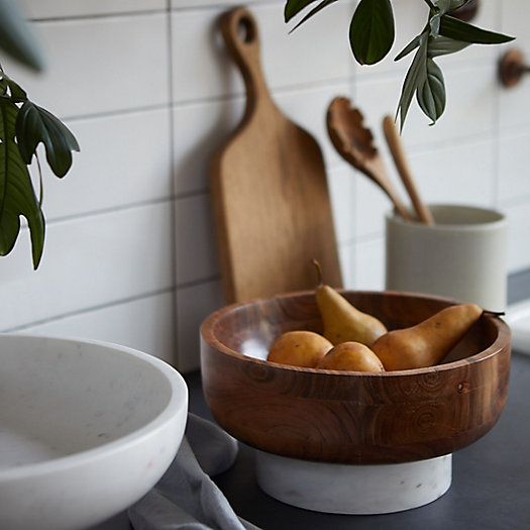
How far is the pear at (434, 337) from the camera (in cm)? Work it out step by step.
Opposite edges: (376, 356), (483, 310)
True span across the line of sight ≈ 11.5 cm
Span in pixels = √((483 − 376)² + (356 − 310)²) = 116 px
Focal length ≈ 1690 px
Distance = focal length × true span / span in pixels = 1690 × 11.5 / 116 = 167.5 cm
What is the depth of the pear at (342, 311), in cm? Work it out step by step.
Opposite edges: (312, 260), (387, 332)
True span across the line of sight ≈ 10.6 cm
Span in pixels = √((387 − 312)² + (332 − 260)²) = 104 px
Distance = focal length × true span / span in pixels = 1690 × 10.6 / 104 = 172.2 cm
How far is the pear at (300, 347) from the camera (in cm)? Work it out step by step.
Opposite edges: (272, 344), (328, 352)
True span across the line of sight ≈ 5.5 cm
Span in pixels = √((328 − 272)² + (352 − 344)²) = 57 px
Distance = focal length × true span / span in pixels = 1690 × 5.5 / 57 = 163.1 cm
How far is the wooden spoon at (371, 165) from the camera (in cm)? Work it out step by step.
Opposite edges: (343, 96), (406, 220)
True span across the line of sight ≈ 16.6 cm
Span in pixels = √((406 − 343)² + (220 − 96)²) = 139 px
Distance = focal length × true span / span in pixels = 1690 × 16.6 / 139 = 201.8 cm
